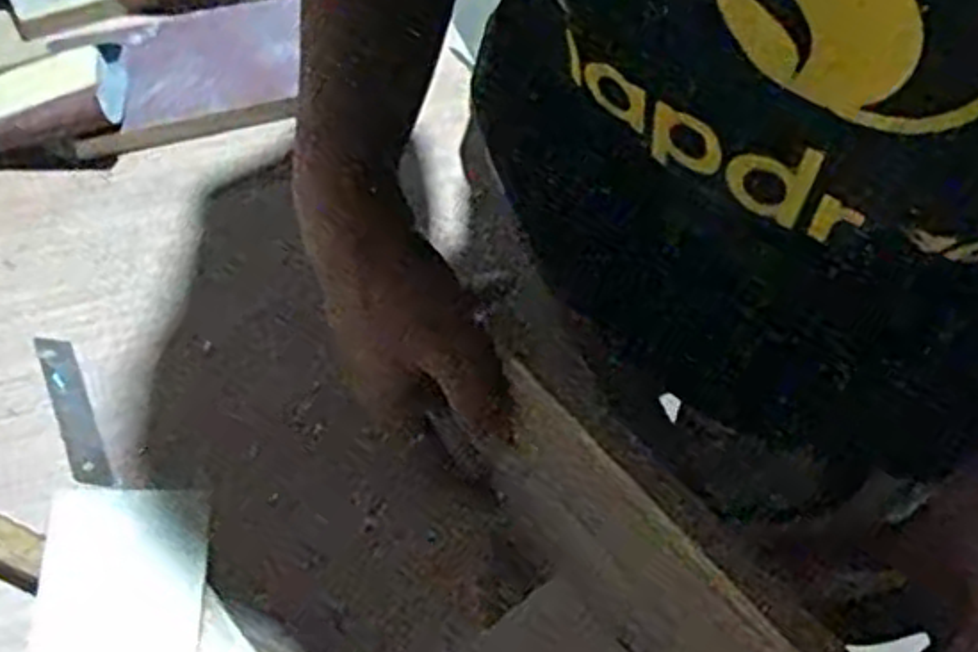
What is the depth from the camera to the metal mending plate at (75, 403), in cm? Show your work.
Opposite edges: (50, 338), (96, 486)
Physical size parallel to the image plane: about 7.9 cm
Size in the image = sqrt((96 - 50)^2 + (486 - 338)^2) = 155 px
Focal length: about 1040 px
Distance = focal length * physical size / size in the image = 1040 * 7.9 / 155 = 53.0 cm
